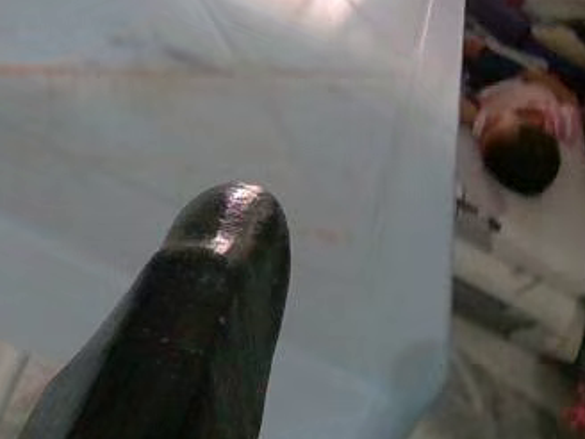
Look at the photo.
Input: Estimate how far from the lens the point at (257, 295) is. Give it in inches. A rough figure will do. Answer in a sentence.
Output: The camera is 3 inches from the point at (257, 295).
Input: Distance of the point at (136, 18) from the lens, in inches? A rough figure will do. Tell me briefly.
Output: Roughly 12 inches.
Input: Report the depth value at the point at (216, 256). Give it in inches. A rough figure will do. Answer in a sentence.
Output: The point at (216, 256) sits about 3 inches away.
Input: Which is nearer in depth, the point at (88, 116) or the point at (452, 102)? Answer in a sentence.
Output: The nearer one is the point at (88, 116).
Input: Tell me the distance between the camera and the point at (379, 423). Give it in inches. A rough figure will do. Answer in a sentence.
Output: It's about 8 inches away.
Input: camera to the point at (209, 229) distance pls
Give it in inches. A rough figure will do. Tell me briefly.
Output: Roughly 3 inches from the viewpoint.
